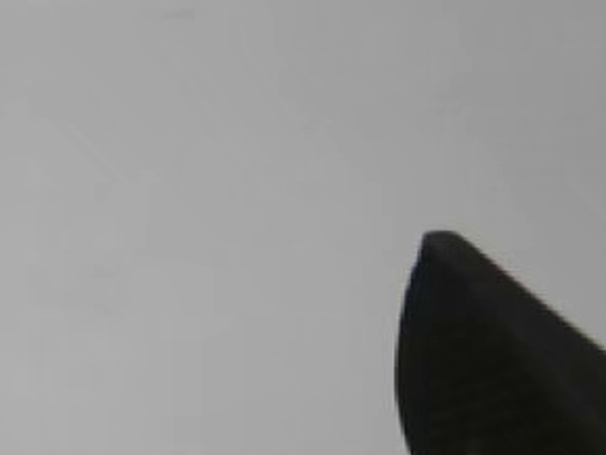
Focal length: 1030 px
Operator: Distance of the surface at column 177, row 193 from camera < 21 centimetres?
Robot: No.
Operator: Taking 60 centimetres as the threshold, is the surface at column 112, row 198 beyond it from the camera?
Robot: No.
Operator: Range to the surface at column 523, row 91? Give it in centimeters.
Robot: ~44.3 centimetres.
